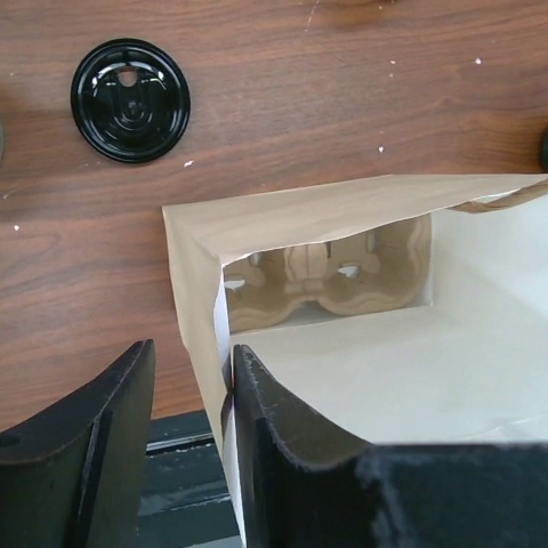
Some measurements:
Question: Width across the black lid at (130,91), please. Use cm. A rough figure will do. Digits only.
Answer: 9

